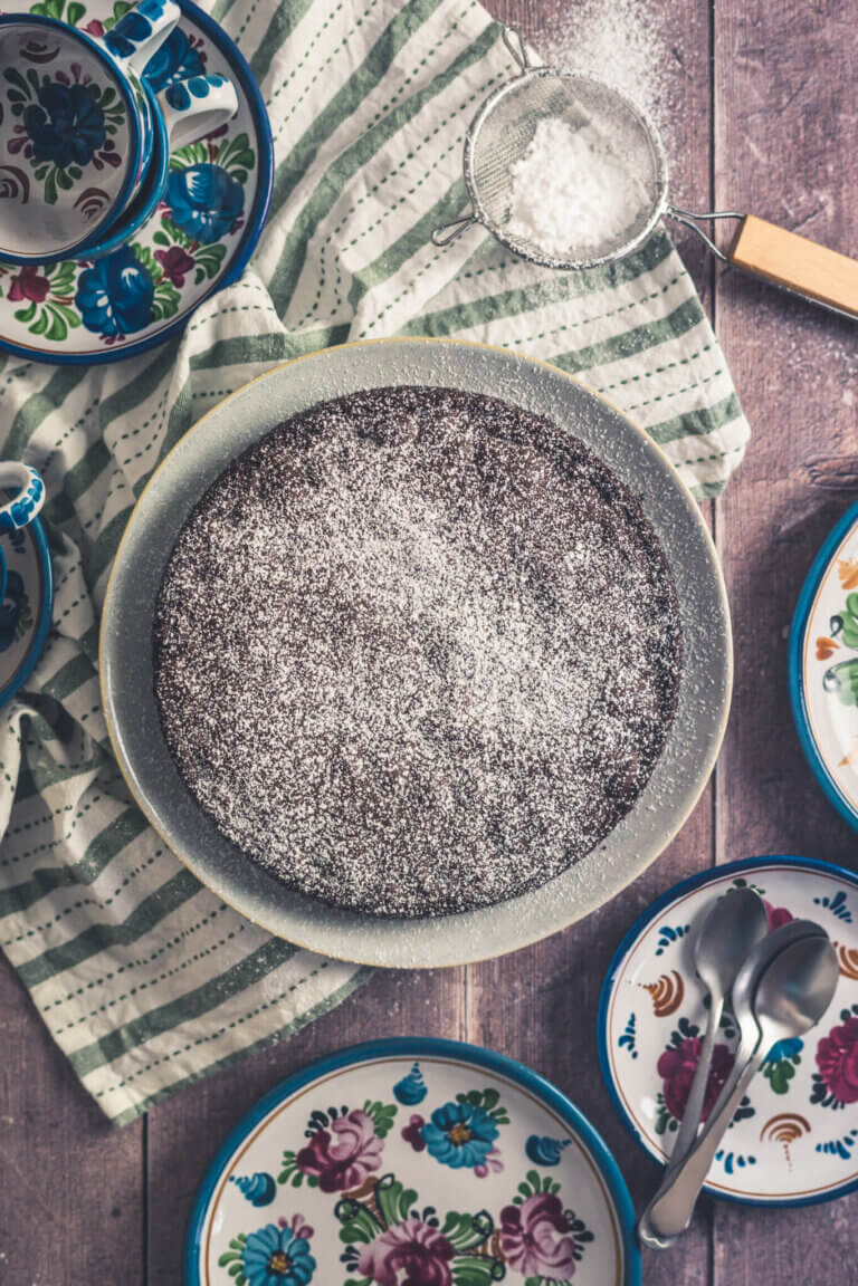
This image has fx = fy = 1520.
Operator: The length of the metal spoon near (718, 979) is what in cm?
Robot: 16.2
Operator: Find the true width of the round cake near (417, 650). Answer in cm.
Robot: 22.0
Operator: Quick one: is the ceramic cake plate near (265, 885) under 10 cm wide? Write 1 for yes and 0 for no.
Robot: 0
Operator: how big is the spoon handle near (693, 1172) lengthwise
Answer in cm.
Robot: 9.9
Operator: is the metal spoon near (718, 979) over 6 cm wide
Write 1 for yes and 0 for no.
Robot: 0
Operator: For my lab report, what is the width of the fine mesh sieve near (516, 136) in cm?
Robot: 9.0
